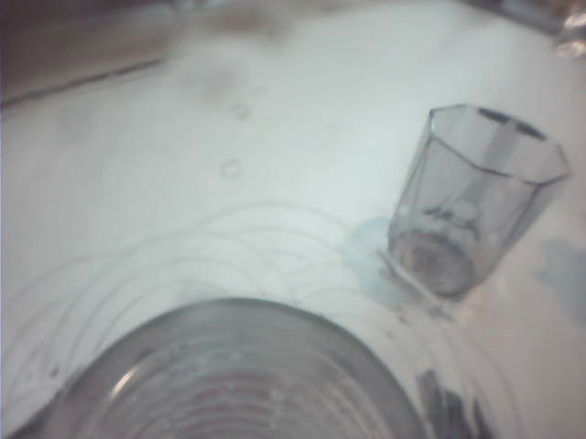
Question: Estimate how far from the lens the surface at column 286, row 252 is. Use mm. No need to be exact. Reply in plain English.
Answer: The surface at column 286, row 252 sits 275 mm from the camera.

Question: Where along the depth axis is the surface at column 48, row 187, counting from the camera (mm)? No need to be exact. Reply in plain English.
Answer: The camera sees the surface at column 48, row 187 at a depth of 282 mm.

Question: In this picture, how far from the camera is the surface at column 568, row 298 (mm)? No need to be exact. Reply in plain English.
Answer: The distance between the lens and the surface at column 568, row 298 is 288 mm.

